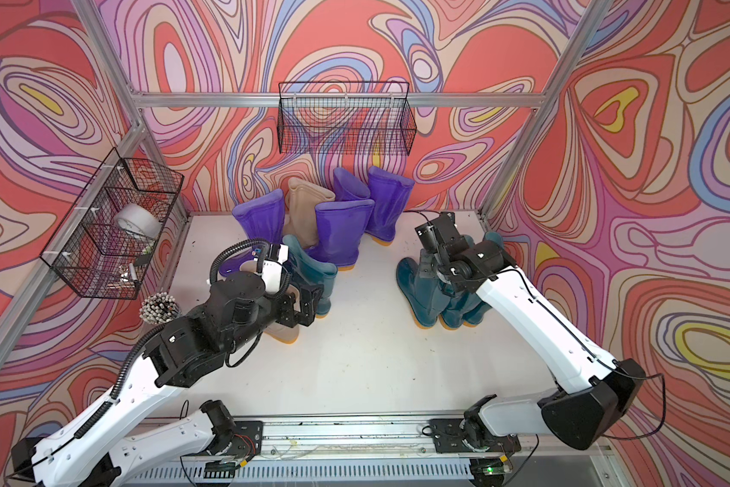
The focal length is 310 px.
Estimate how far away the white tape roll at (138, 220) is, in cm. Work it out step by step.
Edge pixels: (118, 210), (159, 230)
Physical span ≈ 11.5 cm
Span in the image = √((159 − 118)² + (230 − 210)²) = 46 px
Depth = focal length × physical span / span in the image = 310 × 11.5 / 46 = 77.5 cm
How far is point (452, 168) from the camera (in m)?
1.13
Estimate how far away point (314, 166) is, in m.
1.12
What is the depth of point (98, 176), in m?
0.78
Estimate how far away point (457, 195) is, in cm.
122.6
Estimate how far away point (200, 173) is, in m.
1.13
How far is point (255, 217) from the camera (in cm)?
87.7
